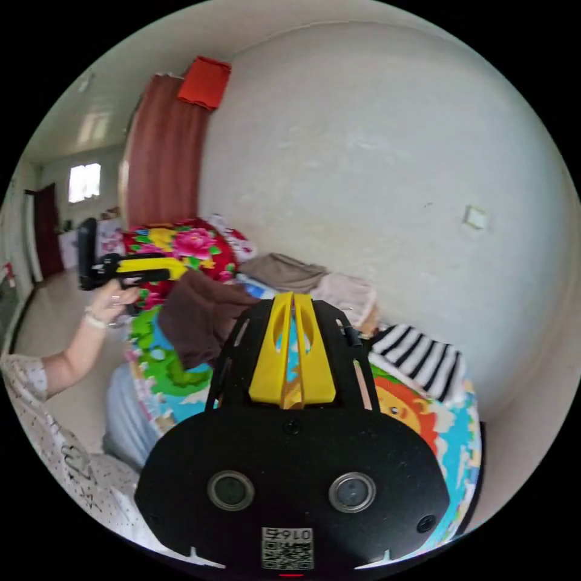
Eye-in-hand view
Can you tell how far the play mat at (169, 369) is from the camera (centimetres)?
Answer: 50
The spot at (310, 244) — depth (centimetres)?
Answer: 110
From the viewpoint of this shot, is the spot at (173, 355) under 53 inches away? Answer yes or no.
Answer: yes
